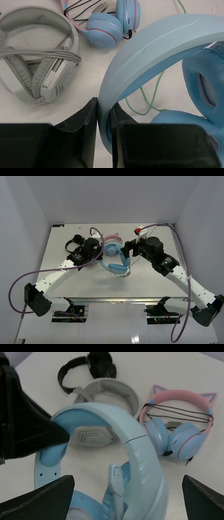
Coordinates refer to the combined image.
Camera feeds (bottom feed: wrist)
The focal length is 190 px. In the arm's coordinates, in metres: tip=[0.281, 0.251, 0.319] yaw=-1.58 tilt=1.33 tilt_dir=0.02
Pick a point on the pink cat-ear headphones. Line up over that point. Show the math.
Pink cat-ear headphones: at (180, 412)
Where the gripper would land: (134, 494)
Error right in the image ≈ 0.090 m
Error up in the image ≈ 0.283 m
Image right, in the arm's axes = (cos(yaw), sin(yaw)) = (cos(-1.58), sin(-1.58)) = (-0.009, -1.000)
Image up, in the arm's axes = (-sin(yaw), cos(yaw)) = (1.000, -0.009)
Move = error right · image right + error up · image up = 0.090 · (-0.009, -1.000) + 0.283 · (1.000, -0.009) = (0.282, -0.093) m
New position = tip + move = (0.281, 0.251) + (0.282, -0.093) = (0.563, 0.158) m
Distance to move = √(0.282² + (-0.093)²) = 0.297 m
Already lined up (within 0.02 m)? 0.297 ≥ 0.02, so no
